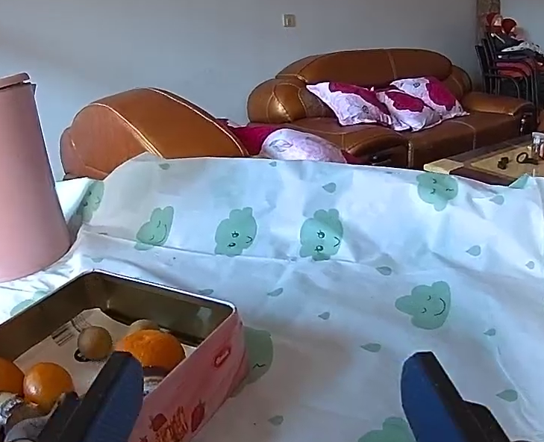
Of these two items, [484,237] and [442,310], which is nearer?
[442,310]

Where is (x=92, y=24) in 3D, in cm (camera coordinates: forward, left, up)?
(218.3, 96.8, 107.2)

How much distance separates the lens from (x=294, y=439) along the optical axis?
0.760 ft

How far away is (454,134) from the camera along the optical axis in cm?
259.4

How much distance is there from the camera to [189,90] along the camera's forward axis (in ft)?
8.585

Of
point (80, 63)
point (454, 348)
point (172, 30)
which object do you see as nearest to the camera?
point (454, 348)

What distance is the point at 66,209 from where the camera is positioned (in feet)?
1.868

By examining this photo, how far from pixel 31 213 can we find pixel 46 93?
2043mm

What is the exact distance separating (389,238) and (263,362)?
0.192m

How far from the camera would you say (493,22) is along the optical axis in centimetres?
364.1

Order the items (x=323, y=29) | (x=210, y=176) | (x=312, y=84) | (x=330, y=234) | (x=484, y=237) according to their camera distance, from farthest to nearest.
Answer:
(x=323, y=29), (x=312, y=84), (x=210, y=176), (x=330, y=234), (x=484, y=237)

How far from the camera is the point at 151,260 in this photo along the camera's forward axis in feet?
1.477

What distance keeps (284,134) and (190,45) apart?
4.313 feet

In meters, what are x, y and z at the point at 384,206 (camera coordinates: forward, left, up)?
(0.438, -0.110, 0.015)

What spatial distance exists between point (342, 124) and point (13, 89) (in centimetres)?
214.0

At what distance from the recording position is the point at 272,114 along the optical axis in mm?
2644

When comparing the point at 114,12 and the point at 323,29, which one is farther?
the point at 323,29

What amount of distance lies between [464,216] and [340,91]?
2.311m

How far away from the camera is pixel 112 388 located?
95 millimetres

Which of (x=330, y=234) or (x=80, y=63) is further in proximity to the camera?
(x=80, y=63)

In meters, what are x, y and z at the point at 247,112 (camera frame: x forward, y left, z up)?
(2.860, 0.156, 0.691)

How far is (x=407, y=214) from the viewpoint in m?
0.426

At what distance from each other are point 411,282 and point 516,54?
4000mm
